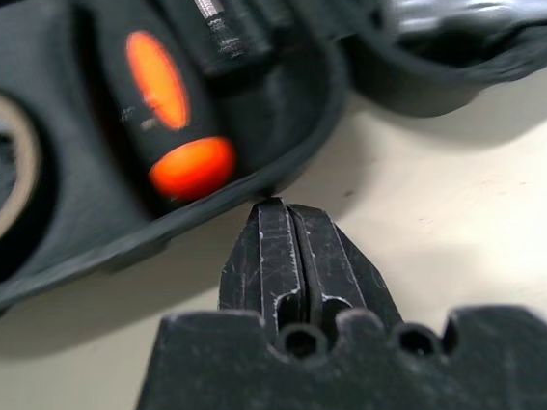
Report the depth value at the point at 137,305. No need to be exact.
=> about 4 inches
For this image, determine the depth of the point at 362,2. No need to be exact.
=> about 4 inches
Depth estimate for the point at 508,232, please. No need to be exact.
=> about 4 inches
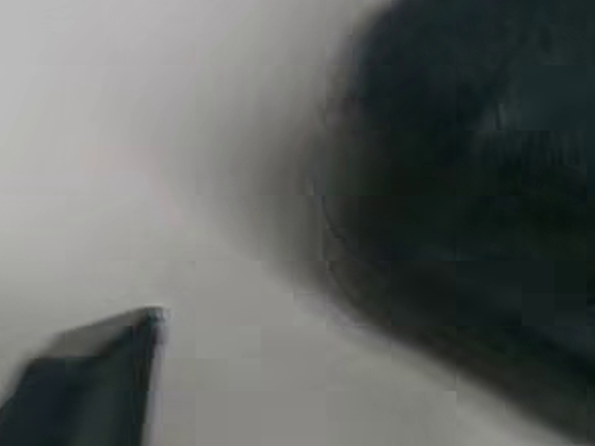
Report the depth value at the point at 355,337. No need to be exact.
=> about 6 inches
For this image, determine the depth of the point at 443,363. No need to be exact.
=> about 6 inches
Depth estimate for the point at 408,414, please. No need to be exact.
=> about 6 inches
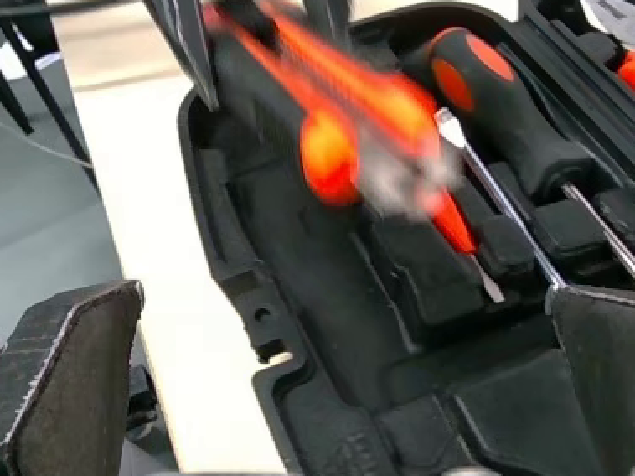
Report the depth value at the point at 469,381. No need to be exact.
=> about 7 inches
For this image, determine the depth of the point at 71,315. No need to be exact.
=> about 3 inches
Depth estimate for the point at 213,260, please. No need to be exact.
=> about 8 inches
